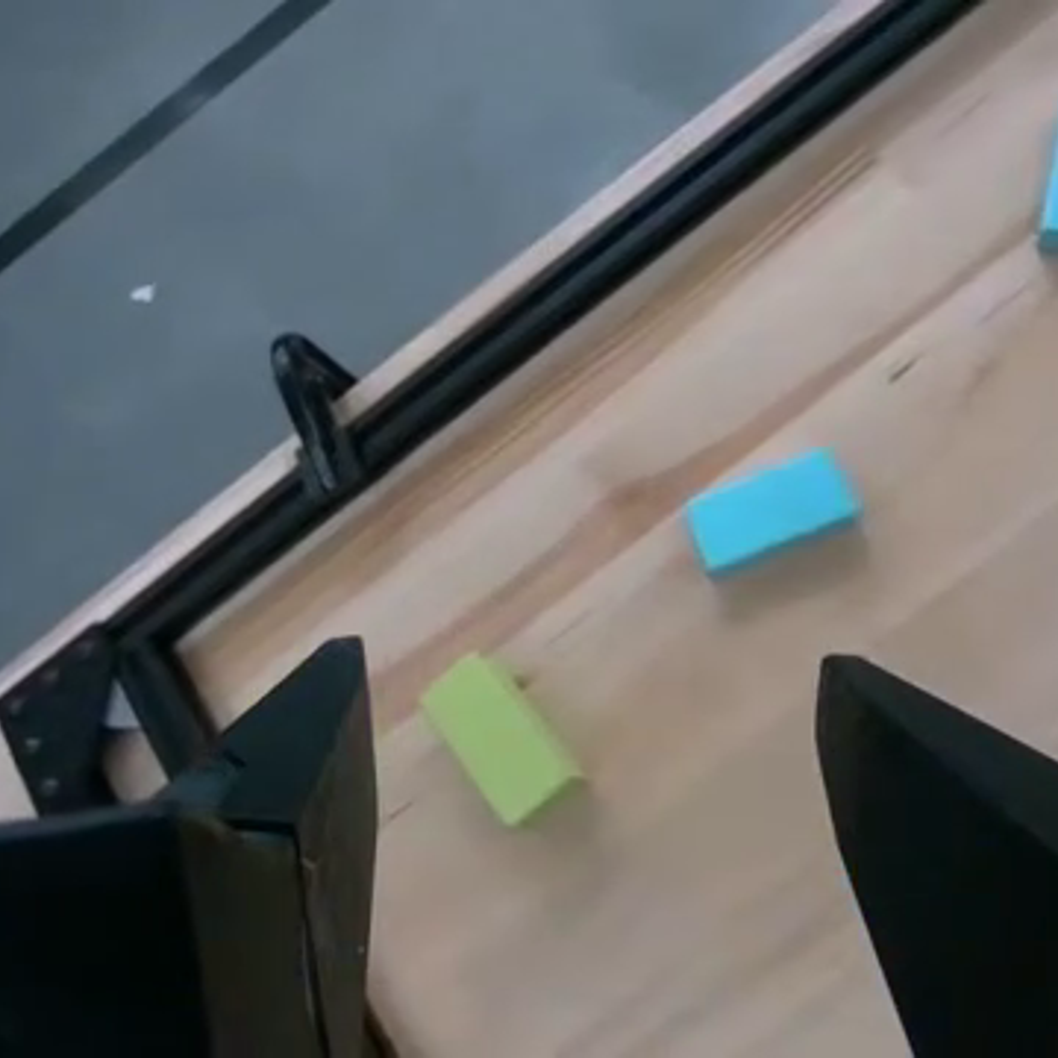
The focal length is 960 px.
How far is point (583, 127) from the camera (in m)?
1.497
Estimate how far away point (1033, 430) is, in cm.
35.8
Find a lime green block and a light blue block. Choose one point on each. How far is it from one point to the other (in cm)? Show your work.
Lime green block: pixel (504, 739), depth: about 34.6 cm
Light blue block: pixel (774, 509), depth: about 35.8 cm
Difference across the image: about 13.1 cm
Depth difference = 35.8 - 34.6 = 1.2 cm
Distance = sqrt(difference across the image^2 + depth difference^2) = sqrt(13.1^2 + 1.2^2) = 13.2 cm
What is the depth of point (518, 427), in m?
0.409
